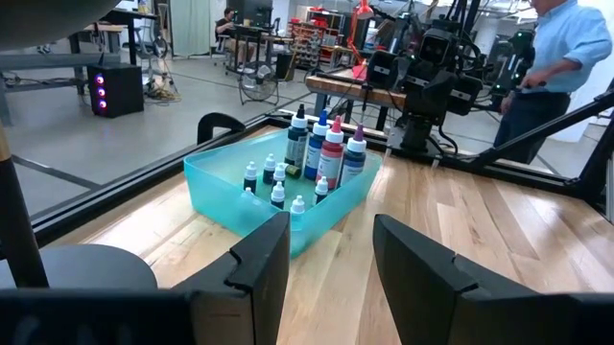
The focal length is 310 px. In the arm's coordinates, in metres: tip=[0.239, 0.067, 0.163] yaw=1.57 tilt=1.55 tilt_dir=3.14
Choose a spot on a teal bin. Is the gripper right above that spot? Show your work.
Teal bin: pixel (240, 210)
Going straight down, the gripper lands: below the image
Error right in the image ≈ -0.075 m
Error up in the image ≈ 0.226 m
Image right, in the arm's axes = (cos(yaw), sin(yaw)) = (cos(1.57), sin(1.57)) = (0.001, 1.000)
Image up, in the arm's axes = (-sin(yaw), cos(yaw)) = (-1.000, 0.001)
Move = error right × image right + error up × image up = -0.075 × (0.001, 1.000) + 0.226 × (-1.000, 0.001) = (-0.226, -0.075) m
New position = tip + move = (0.239, 0.067) + (-0.226, -0.075) = (0.013, -0.008) m
Distance to move = √((-0.226)² + (-0.075)²) = 0.238 m
Lined up (within 0.02 m)? 0.238 ≥ 0.02, so no
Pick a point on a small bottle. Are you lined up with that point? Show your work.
Small bottle: pixel (320, 127)
Going straight down, the gripper lands: below the image
Error right in the image ≈ 0.017 m
Error up in the image ≈ 0.428 m
Image right, in the arm's axes = (cos(yaw), sin(yaw)) = (cos(1.57), sin(1.57)) = (0.001, 1.000)
Image up, in the arm's axes = (-sin(yaw), cos(yaw)) = (-1.000, 0.001)
Move = error right × image right + error up × image up = 0.017 × (0.001, 1.000) + 0.428 × (-1.000, 0.001) = (-0.428, 0.017) m
New position = tip + move = (0.239, 0.067) + (-0.428, 0.017) = (-0.189, 0.084) m
Distance to move = √((-0.428)² + 0.017²) = 0.428 m
Lined up (within 0.02 m)? 0.428 ≥ 0.02, so no
